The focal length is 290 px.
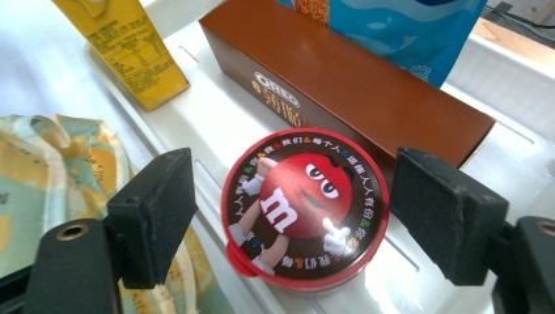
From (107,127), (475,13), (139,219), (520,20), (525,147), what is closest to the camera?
(139,219)

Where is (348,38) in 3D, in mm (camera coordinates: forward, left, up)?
(177, -45, 74)

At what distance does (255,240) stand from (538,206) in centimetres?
16.7

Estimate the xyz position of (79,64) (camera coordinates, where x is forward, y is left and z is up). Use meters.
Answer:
(0.281, 0.196, 0.092)

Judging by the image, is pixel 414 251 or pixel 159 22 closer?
pixel 414 251

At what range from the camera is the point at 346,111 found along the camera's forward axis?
14.8 cm

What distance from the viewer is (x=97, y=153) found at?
190 millimetres

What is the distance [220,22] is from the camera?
0.20 metres

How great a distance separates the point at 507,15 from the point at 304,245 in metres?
1.52

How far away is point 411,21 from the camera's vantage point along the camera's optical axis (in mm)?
151

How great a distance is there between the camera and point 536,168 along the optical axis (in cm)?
17.6

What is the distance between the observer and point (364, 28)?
166 millimetres

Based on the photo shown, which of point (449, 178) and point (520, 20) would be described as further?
point (520, 20)

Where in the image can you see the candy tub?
(304, 207)

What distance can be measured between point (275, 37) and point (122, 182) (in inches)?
5.32

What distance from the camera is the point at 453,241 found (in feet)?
0.23

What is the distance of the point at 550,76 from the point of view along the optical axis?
16.6 cm

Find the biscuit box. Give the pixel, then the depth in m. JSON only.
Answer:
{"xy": [340, 81], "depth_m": 0.157}

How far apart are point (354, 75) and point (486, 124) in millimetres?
68
